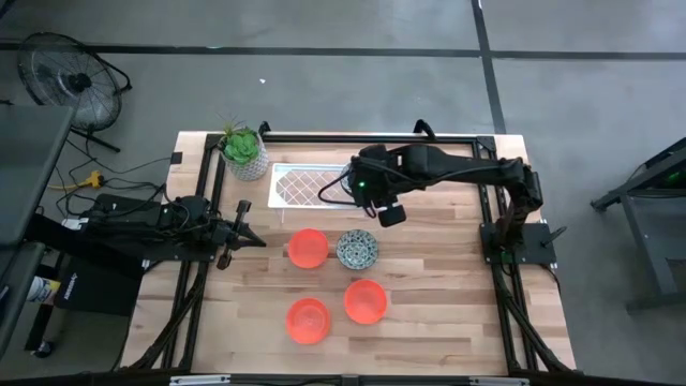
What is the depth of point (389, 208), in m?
0.781
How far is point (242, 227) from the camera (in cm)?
85.5
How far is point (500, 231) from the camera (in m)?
0.905
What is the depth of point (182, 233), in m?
0.900
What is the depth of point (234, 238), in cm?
87.8
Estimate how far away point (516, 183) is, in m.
0.635
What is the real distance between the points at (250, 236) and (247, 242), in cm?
1.8
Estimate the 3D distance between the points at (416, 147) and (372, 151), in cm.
16.8
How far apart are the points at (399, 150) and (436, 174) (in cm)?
9.2
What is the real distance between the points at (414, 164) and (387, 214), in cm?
19.3
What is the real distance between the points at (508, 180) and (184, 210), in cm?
69.1
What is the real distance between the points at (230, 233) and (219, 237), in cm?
7.5
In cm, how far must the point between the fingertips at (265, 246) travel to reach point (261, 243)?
1.4
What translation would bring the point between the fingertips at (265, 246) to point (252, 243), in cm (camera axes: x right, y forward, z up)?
-3.0, -1.2, 0.7
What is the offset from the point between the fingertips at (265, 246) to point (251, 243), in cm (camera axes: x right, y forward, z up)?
-3.3, -1.2, 0.7
